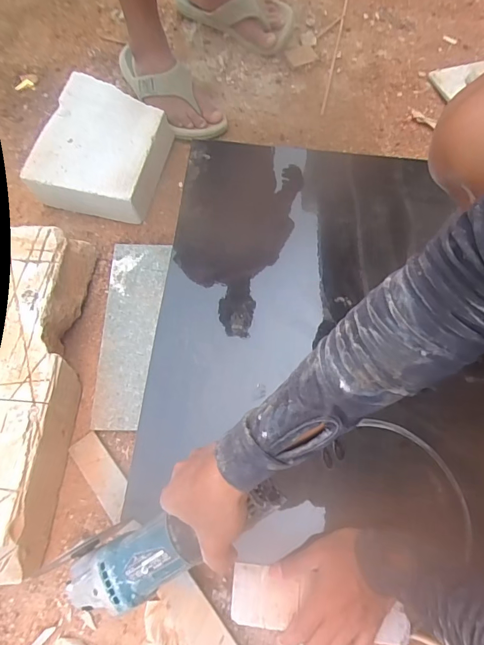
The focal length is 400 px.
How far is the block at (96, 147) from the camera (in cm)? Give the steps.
Endpoints: (112, 84), (58, 209)
Physical size ≈ 24.0 cm
Size in pixels = √((112 - 58)² + (209 - 84)²) = 136 px
Distance from the camera = focal length · physical size / size in pixels = 400 · 24.0 / 136 = 70.6 cm
